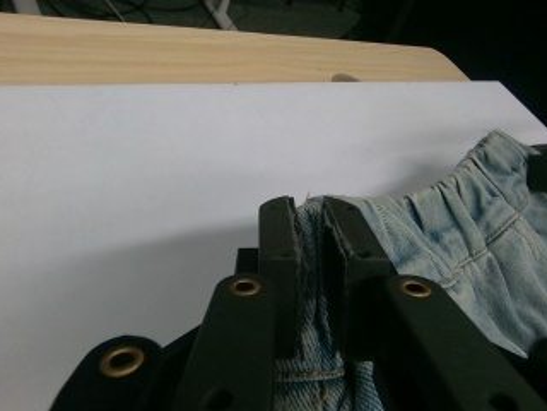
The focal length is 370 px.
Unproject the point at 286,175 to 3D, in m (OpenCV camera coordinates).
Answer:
(0.008, -0.018, 0.223)

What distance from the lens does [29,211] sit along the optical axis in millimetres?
152

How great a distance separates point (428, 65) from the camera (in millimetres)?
480

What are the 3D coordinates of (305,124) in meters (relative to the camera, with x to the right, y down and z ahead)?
(0.022, -0.057, 0.262)

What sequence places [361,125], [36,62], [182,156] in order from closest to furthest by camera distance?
[182,156] → [36,62] → [361,125]

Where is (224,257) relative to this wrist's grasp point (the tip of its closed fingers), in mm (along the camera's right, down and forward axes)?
(-33, 18, 62)

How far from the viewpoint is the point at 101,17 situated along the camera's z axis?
1325 mm

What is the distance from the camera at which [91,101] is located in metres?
0.199

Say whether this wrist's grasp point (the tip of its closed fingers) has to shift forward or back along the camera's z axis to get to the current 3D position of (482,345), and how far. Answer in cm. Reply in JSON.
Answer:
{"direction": "back", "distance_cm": 5.7}

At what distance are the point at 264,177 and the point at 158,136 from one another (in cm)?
6.3

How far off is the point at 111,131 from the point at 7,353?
0.372 ft

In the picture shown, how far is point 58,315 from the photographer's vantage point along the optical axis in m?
0.134

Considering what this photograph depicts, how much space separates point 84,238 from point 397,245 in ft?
0.465

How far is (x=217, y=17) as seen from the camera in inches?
62.56

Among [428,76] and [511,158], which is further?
[428,76]

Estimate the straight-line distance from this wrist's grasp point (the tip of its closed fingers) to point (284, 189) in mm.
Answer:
104

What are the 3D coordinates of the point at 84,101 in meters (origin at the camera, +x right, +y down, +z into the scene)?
(-0.101, -0.055, 0.197)

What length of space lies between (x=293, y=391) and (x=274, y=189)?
0.131 meters

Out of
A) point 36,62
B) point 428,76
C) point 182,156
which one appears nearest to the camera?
point 182,156

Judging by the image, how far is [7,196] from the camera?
15.2 cm

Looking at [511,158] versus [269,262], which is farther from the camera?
[511,158]

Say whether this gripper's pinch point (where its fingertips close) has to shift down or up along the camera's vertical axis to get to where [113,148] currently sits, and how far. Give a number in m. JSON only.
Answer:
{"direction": "up", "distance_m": 0.035}

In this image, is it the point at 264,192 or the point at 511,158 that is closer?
the point at 264,192

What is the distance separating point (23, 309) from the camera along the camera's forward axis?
0.131m

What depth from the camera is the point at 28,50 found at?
0.763ft

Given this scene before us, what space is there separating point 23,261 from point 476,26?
1.300 m

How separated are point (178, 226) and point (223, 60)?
0.619 ft
